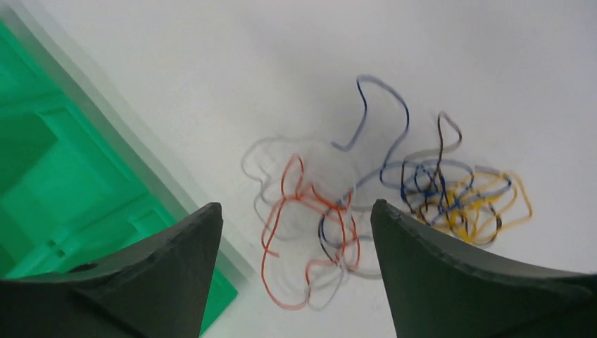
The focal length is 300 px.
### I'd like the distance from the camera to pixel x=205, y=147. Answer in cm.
Approximately 29.4 cm

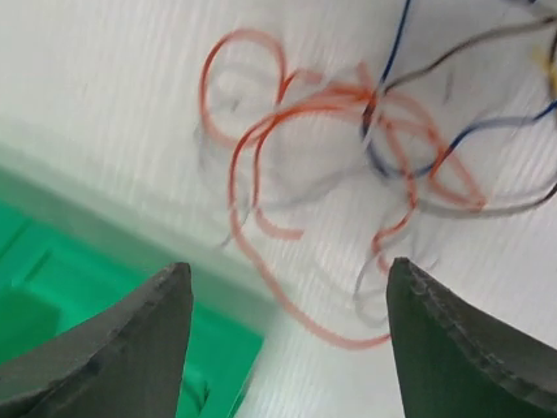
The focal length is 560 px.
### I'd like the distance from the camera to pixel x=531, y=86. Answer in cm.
Approximately 20.5 cm

